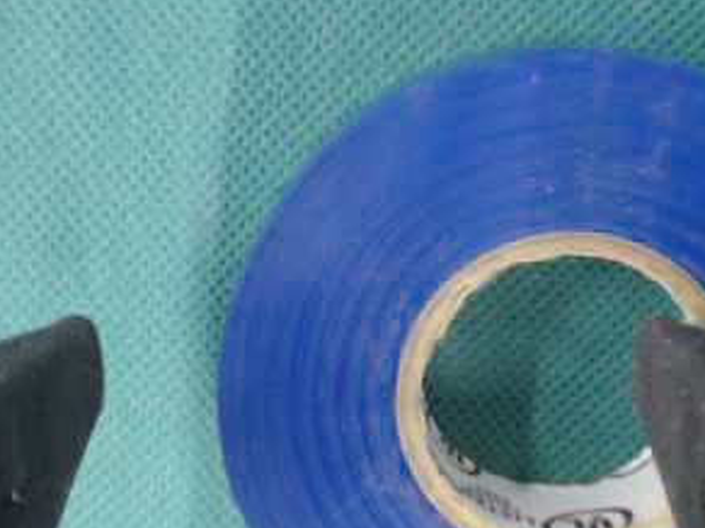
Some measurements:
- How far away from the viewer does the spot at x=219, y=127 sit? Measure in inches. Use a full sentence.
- The camera is separated from the spot at x=219, y=127 by 6.8 in.
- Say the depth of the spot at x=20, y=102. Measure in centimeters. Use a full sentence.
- From the viewpoint of this photo, the spot at x=20, y=102 is 17.2 cm away.
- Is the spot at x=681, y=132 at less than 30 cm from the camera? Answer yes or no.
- Yes.
